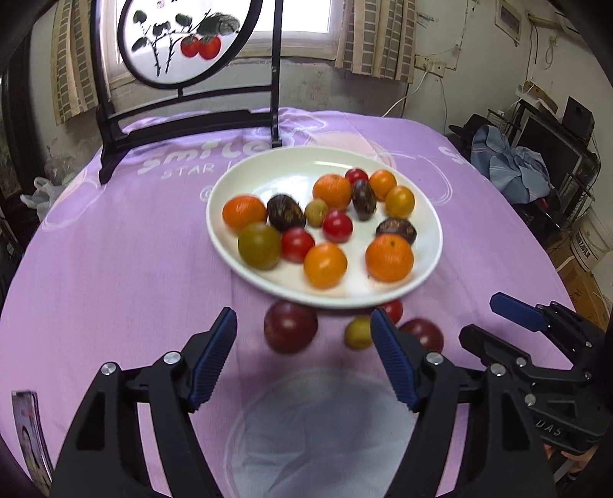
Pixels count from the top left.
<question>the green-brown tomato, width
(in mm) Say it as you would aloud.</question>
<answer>thirty-six millimetres</answer>
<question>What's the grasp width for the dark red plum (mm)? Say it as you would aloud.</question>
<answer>thirty-seven millimetres</answer>
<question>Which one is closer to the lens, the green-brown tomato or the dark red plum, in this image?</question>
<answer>the dark red plum</answer>
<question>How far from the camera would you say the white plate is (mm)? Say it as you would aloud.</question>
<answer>two hundred ninety-nine millimetres</answer>
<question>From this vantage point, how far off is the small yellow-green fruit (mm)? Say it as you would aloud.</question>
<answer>one hundred sixty-four millimetres</answer>
